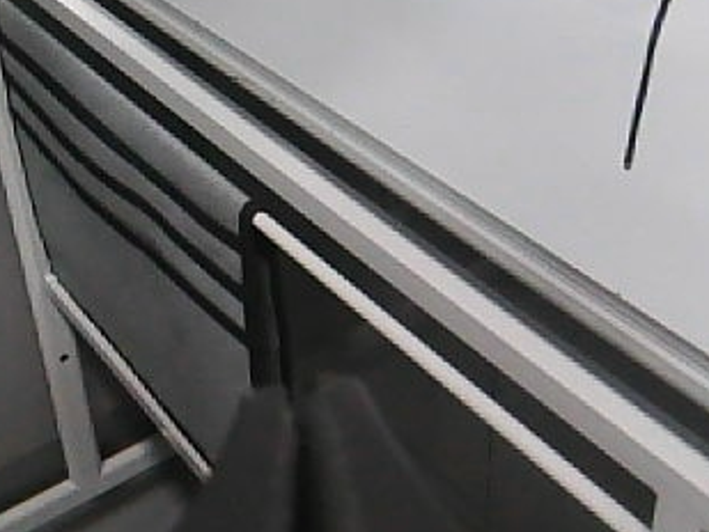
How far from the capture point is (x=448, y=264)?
0.512 meters

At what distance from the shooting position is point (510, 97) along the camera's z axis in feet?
1.385

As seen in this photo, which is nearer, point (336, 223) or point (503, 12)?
point (503, 12)

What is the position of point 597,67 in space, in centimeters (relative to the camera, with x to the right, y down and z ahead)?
(8.2, -6.7, 38.1)

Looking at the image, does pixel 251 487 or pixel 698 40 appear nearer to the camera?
pixel 251 487

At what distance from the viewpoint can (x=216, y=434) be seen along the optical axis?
0.856m

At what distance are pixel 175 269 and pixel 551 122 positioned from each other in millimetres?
424

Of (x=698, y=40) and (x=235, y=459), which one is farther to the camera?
(x=698, y=40)

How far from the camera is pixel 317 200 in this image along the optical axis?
0.569m

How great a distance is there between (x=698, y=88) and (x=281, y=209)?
1.068ft

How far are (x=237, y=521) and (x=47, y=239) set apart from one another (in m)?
1.007

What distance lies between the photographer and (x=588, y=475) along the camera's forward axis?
493 millimetres

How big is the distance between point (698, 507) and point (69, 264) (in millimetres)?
707

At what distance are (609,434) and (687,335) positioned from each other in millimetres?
67

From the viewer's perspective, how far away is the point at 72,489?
137.3 cm

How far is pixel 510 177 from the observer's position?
1.448 feet

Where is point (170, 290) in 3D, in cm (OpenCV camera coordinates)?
(-13.3, 1.7, 81.1)

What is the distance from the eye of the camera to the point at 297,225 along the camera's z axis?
24.67 inches

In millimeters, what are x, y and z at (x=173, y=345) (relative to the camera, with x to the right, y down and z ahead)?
(-138, 60, 859)

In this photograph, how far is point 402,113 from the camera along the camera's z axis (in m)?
0.484

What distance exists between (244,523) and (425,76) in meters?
0.389

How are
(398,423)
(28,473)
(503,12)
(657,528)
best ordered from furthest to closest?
(28,473) > (398,423) > (657,528) > (503,12)

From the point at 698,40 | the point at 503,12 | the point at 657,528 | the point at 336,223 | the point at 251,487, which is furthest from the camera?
the point at 336,223
